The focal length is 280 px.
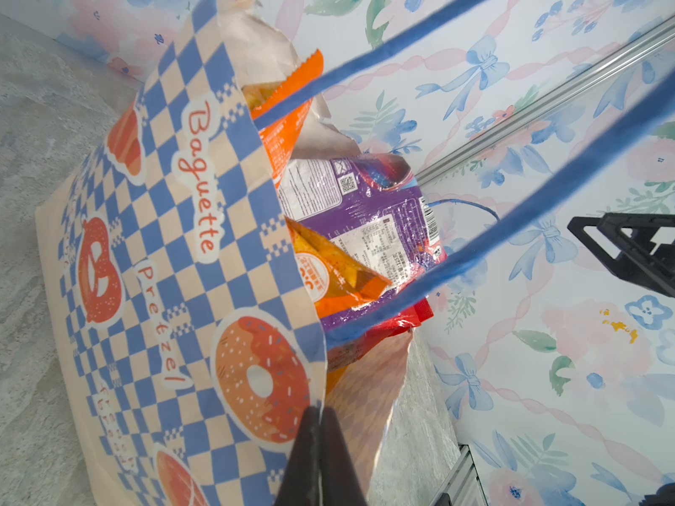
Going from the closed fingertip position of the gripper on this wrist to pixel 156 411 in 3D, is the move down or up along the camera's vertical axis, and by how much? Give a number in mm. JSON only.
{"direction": "down", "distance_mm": 27}

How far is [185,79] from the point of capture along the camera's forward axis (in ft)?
0.357

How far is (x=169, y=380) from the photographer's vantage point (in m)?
0.135

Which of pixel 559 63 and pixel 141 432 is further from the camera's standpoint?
pixel 559 63

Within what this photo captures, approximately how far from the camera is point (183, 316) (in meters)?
0.123

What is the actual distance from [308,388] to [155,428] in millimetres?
115

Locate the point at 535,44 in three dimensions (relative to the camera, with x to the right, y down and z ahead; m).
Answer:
(0.406, -0.404, 0.612)

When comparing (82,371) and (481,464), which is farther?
(481,464)

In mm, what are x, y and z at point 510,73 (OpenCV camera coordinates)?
(389, -380, 667)

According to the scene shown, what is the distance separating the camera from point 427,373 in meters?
0.815

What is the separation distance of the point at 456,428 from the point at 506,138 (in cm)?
80.9

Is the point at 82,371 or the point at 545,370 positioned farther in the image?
the point at 545,370

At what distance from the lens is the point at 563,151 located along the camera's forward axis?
767mm

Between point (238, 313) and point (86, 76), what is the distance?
435mm

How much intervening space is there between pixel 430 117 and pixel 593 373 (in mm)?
685

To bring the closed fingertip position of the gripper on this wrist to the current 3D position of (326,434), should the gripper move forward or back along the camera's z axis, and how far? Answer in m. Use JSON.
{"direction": "back", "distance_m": 0.017}

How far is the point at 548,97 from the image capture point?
0.765 meters

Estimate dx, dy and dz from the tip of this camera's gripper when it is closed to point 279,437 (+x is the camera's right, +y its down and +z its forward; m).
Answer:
(-0.017, 0.012, 0.008)

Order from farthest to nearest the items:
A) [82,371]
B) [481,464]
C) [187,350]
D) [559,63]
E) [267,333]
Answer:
[481,464] > [559,63] > [82,371] > [187,350] > [267,333]

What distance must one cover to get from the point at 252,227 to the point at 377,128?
679mm

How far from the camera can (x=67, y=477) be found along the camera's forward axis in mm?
216

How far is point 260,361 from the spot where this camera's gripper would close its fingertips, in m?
0.030

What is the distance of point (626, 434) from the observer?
63.7cm

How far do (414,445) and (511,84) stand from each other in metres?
0.816

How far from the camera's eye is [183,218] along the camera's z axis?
117 millimetres

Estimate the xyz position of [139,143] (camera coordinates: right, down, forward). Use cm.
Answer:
(-9.3, -4.8, 12.8)

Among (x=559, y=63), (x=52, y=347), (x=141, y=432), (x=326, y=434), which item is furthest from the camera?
(x=559, y=63)
